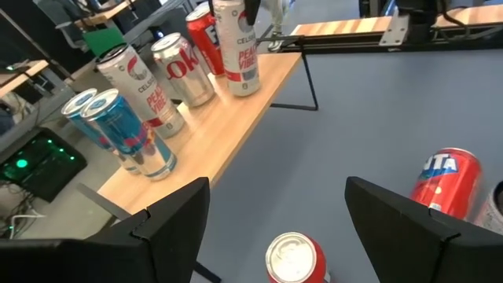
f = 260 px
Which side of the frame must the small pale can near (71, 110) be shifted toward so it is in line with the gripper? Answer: Right
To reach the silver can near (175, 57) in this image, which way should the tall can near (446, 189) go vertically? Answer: Up
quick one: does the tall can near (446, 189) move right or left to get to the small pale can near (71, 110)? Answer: Left
